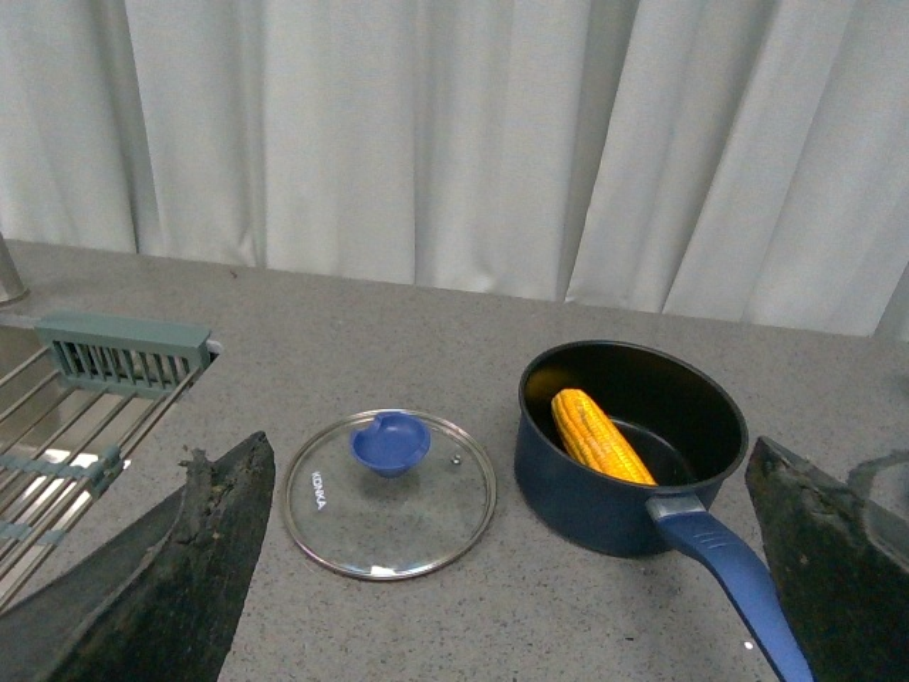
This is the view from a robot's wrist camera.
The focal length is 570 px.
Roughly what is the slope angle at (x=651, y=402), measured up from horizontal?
89 deg
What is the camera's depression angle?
33 deg
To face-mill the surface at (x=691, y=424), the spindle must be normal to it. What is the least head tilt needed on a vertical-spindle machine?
90 deg
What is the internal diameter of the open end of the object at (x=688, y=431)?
159 millimeters
